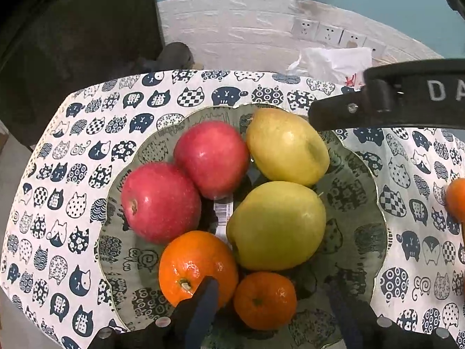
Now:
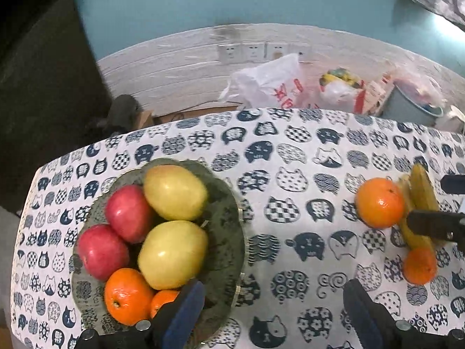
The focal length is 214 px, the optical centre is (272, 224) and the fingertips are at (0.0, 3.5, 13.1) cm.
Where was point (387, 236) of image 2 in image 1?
[456, 251]
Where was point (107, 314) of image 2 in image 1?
[146, 291]
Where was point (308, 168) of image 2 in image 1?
[409, 166]
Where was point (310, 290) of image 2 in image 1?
[408, 291]
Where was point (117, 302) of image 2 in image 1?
[187, 280]
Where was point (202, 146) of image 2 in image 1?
[303, 107]
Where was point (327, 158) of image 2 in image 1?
[420, 161]
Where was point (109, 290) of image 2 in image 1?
[174, 259]
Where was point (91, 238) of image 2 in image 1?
[150, 180]
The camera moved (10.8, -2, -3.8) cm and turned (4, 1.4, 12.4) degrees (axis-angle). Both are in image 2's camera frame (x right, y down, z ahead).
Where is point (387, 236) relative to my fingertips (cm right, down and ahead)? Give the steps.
Match in image 1: (456, 251)
Lens distortion: too large to triangulate
Estimated depth ≈ 26.8 cm
Right of the camera ≈ 16.1 cm
Down from the camera ≈ 1.8 cm
From the fingertips = (right, down, depth) - fingertips = (16.1, 1.8, 26.8) - (0.0, 3.5, 13.1) = (16.1, -1.7, 13.7) cm
Between the fingers? no
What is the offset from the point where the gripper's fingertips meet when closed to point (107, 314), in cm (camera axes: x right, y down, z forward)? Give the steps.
Match in image 1: (146, 291)
Lens distortion: too large to triangulate
Estimated depth ≈ 20.0 cm
Right of the camera ≈ -21.7 cm
Down from the camera ≈ 12.0 cm
From the fingertips = (right, down, depth) - fingertips = (-21.7, 12.0, 20.0) - (0.0, 3.5, 13.1) = (-21.7, 8.5, 6.9) cm
Between the fingers? no
